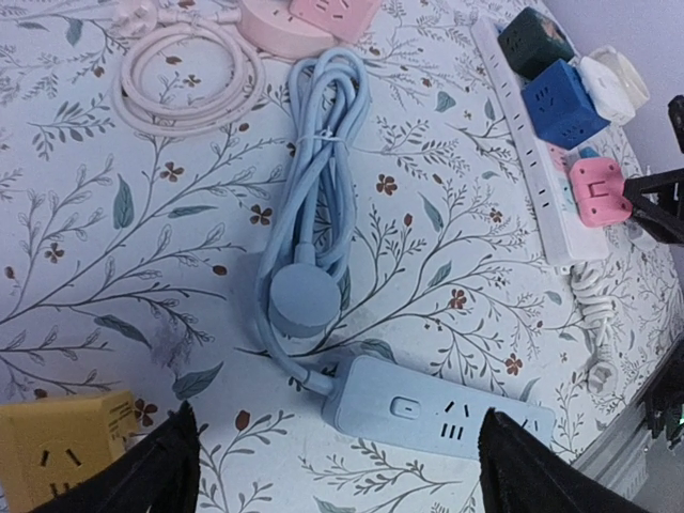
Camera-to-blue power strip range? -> 7.4 inches.
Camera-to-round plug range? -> 6.9 inches.
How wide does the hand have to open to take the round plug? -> 1.4 inches.
